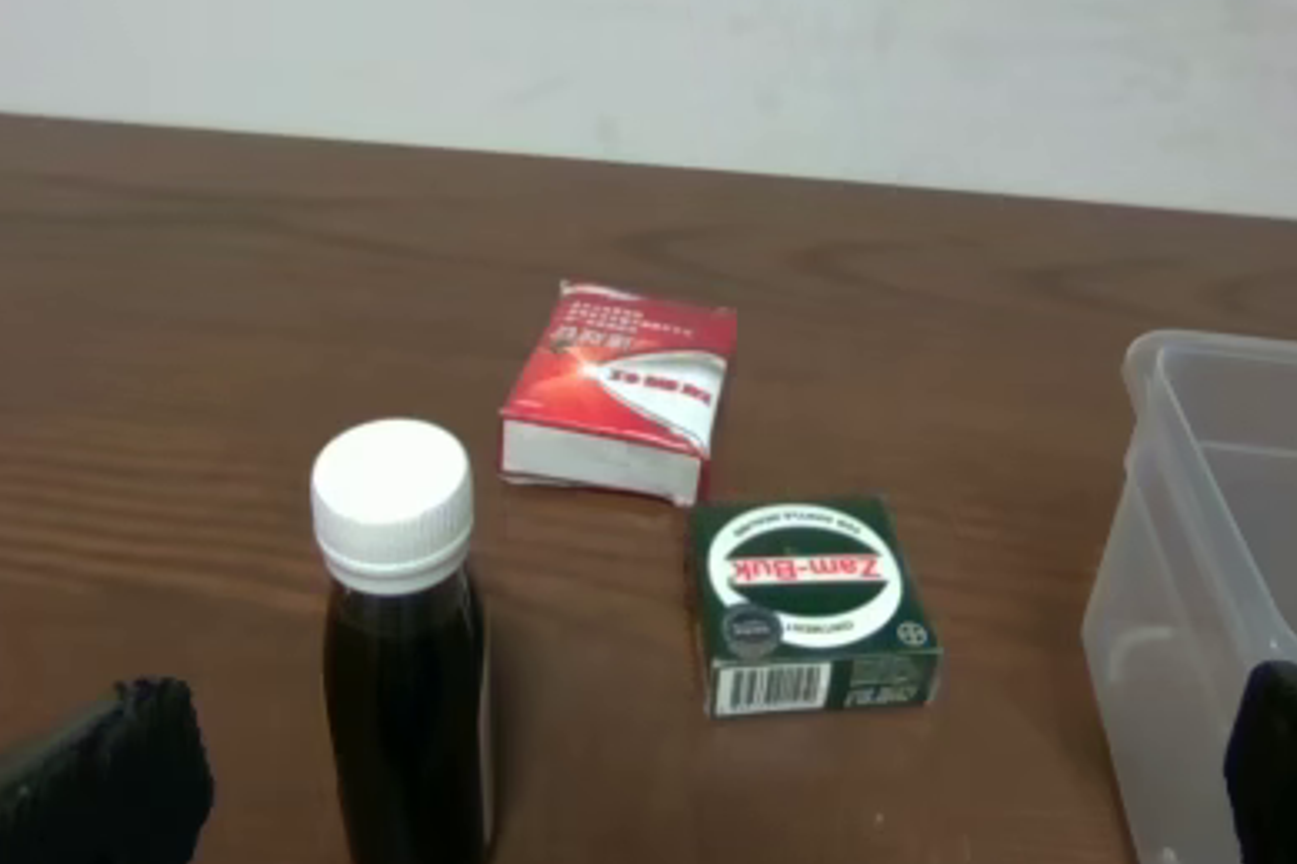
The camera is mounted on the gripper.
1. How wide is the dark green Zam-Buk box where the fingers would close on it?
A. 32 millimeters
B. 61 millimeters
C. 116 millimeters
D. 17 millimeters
B.
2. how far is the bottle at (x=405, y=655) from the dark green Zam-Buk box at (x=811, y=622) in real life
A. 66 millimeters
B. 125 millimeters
B.
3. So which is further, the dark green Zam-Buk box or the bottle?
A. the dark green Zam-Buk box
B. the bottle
A.
